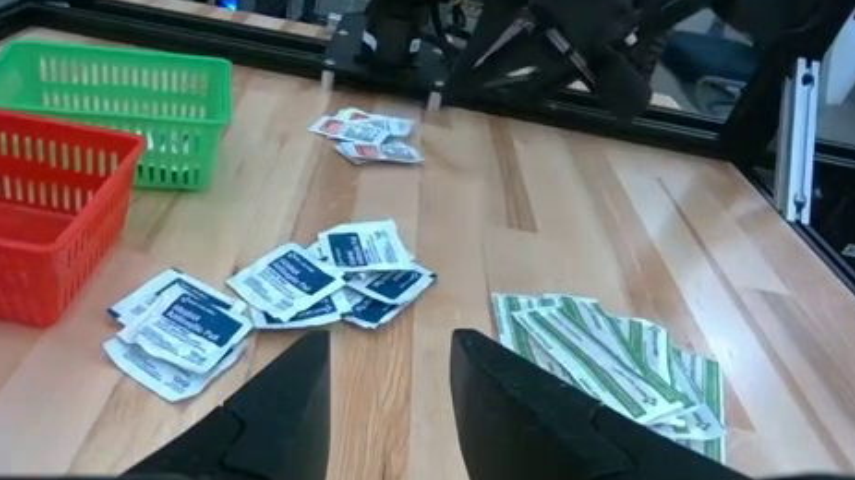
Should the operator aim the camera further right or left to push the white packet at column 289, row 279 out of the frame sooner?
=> Right
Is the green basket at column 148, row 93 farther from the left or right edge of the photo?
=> Right
